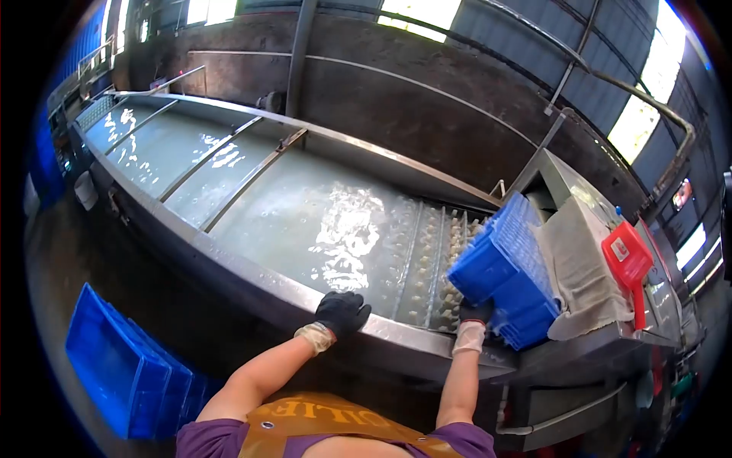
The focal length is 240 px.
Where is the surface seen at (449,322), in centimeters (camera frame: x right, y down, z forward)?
(20.8, 30.1, 67.5)

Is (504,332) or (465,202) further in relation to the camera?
(465,202)

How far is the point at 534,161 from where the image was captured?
0.861 meters

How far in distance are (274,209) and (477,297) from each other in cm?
72.9

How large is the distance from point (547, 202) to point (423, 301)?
2.363 ft

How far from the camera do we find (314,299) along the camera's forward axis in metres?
0.502

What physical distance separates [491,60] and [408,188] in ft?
7.224

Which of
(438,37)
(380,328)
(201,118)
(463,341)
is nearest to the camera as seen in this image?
(463,341)

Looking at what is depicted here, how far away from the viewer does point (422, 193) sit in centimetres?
101.9

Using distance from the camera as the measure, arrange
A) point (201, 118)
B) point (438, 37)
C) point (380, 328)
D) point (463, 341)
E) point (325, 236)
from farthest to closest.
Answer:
point (438, 37), point (201, 118), point (325, 236), point (380, 328), point (463, 341)

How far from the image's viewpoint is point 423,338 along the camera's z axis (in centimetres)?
51.8

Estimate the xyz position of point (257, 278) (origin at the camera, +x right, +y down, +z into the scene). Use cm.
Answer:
(-30.1, 12.4, 49.4)

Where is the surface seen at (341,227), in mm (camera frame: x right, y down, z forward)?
(-146, 1, 828)

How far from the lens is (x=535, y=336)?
1.708ft

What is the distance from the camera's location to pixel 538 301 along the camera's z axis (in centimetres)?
47.7

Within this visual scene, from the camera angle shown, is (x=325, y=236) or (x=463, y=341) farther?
(x=325, y=236)

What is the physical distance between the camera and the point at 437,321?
673mm

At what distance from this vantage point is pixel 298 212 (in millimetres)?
816

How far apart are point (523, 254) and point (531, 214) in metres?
0.279

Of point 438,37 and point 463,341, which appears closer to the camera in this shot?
point 463,341

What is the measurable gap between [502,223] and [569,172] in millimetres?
532

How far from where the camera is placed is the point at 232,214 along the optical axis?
718mm

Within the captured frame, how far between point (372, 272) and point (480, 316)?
362 millimetres
